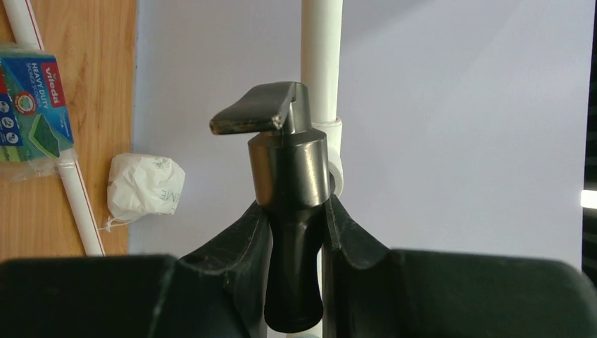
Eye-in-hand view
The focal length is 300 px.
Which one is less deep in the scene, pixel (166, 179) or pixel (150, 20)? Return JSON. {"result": "pixel (166, 179)"}
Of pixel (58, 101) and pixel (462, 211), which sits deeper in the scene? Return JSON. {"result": "pixel (462, 211)"}
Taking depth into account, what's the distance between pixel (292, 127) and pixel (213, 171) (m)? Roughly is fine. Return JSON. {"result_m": 0.56}
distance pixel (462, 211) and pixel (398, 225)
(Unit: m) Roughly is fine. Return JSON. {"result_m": 0.14}
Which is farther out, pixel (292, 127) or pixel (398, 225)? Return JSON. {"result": "pixel (398, 225)"}
